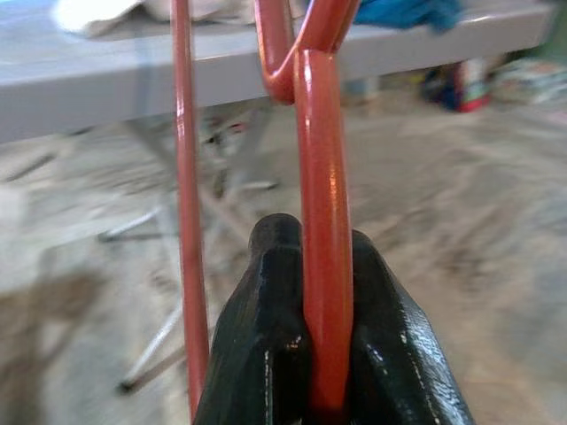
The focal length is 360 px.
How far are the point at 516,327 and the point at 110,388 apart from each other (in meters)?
0.975

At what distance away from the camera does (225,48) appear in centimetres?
26.8

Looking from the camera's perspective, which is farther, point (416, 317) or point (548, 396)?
point (548, 396)

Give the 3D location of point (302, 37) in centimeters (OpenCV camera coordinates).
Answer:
(0.3, -3.0, 6.1)

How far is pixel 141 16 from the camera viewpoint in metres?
0.312

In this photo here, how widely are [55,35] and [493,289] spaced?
1.068m

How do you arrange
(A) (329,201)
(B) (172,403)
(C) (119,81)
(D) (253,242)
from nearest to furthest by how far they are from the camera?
(A) (329,201)
(D) (253,242)
(C) (119,81)
(B) (172,403)

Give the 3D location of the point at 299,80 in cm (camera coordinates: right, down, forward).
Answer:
(0.2, -2.2, 6.1)

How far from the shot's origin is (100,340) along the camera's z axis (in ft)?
2.843

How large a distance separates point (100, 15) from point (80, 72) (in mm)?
74

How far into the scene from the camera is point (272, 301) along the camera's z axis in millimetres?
61

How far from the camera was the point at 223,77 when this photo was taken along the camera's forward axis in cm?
26.9

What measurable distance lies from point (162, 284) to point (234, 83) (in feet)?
2.709

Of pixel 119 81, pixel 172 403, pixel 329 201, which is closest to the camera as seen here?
pixel 329 201

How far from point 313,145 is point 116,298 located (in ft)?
3.373

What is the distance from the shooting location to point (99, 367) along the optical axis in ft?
2.704

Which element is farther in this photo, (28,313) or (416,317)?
(28,313)

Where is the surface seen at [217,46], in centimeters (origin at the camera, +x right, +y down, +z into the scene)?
(-5.2, -12.6, 27.1)

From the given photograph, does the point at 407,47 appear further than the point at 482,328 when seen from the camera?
No

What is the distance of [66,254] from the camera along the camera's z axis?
1.061 meters

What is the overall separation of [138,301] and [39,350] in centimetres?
23.9

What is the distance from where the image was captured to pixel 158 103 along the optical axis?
0.874ft

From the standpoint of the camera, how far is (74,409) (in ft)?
2.540
